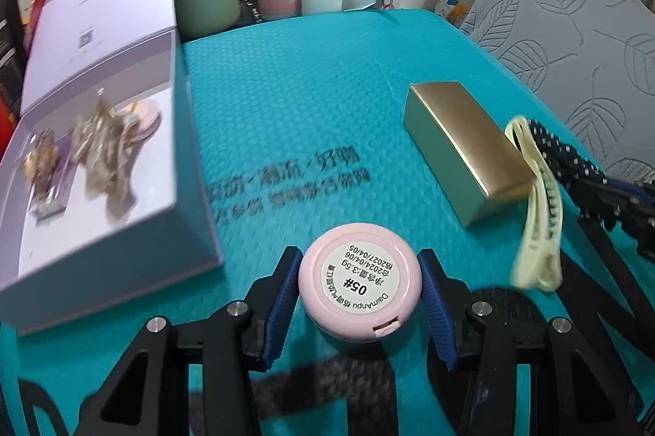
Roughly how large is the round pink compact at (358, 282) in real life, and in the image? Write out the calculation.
Actual size ≈ 4.7 cm
Endpoints: (298, 282), (421, 282)
Size in pixels = 421 - 298 = 123 px
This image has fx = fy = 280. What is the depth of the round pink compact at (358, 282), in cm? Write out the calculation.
Distance from the camera = focal length * actual size / size in pixels = 280 * 4.7 / 123 = 10.7 cm
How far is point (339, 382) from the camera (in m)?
0.108
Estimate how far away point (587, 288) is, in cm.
13.8
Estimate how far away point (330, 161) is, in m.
0.189
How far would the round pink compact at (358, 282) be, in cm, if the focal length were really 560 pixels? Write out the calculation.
Distance from the camera = focal length * actual size / size in pixels = 560 * 4.7 / 123 = 21.4 cm
